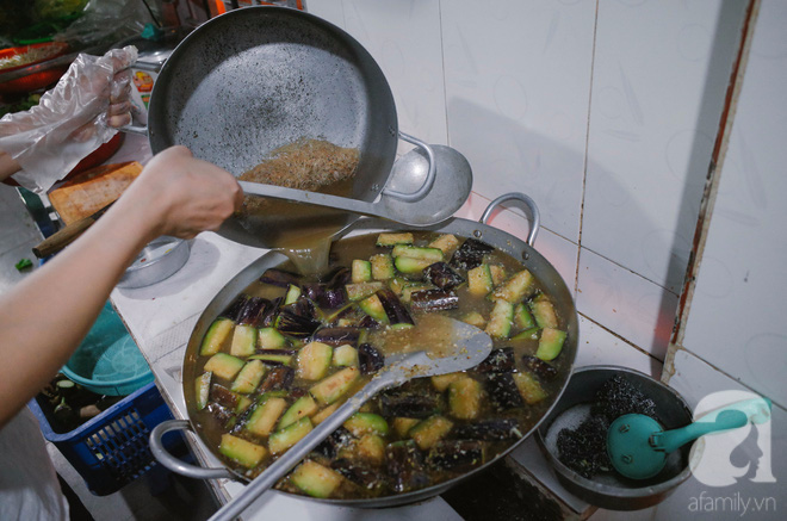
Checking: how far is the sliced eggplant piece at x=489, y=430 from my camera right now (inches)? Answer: 31.0 in.
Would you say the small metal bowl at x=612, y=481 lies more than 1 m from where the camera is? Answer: Nope.
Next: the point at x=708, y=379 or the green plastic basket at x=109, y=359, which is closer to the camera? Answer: The point at x=708, y=379.
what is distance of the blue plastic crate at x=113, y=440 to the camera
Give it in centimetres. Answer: 123.1 cm.
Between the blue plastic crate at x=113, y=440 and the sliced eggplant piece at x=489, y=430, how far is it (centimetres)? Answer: 82.6 cm.
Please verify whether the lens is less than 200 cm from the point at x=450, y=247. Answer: Yep.
